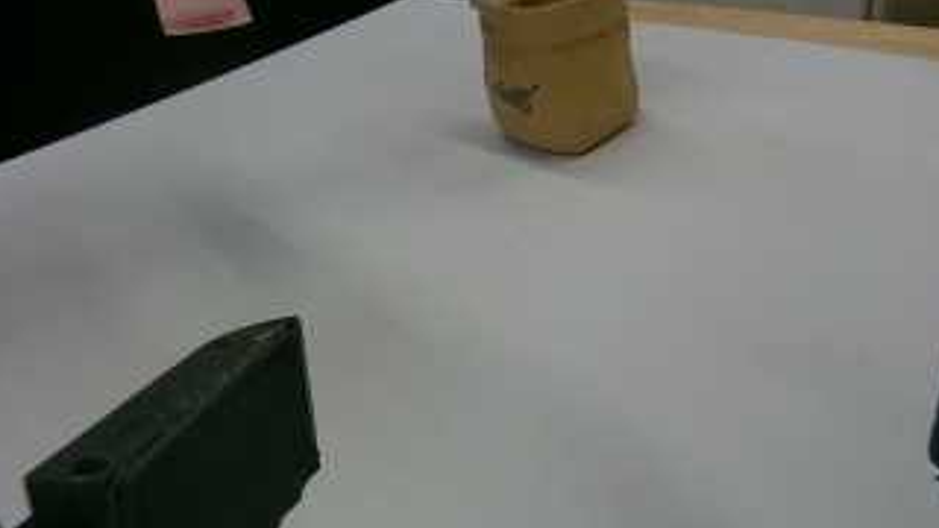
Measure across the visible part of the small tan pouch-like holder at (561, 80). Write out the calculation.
Real size: about 7.3 cm
Opposite edges: (487, 68), (629, 50)
Size in pixels = sqrt((629 - 487)^2 + (68 - 50)^2) = 143 px
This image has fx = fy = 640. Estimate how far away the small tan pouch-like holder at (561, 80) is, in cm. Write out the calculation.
Depth = focal length * real size / size in pixels = 640 * 7.3 / 143 = 32.7 cm
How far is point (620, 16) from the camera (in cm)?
30.8
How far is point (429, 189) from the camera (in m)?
0.338
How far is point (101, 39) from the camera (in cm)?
81.8
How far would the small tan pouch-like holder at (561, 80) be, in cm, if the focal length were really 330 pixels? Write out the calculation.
Depth = focal length * real size / size in pixels = 330 * 7.3 / 143 = 16.8 cm
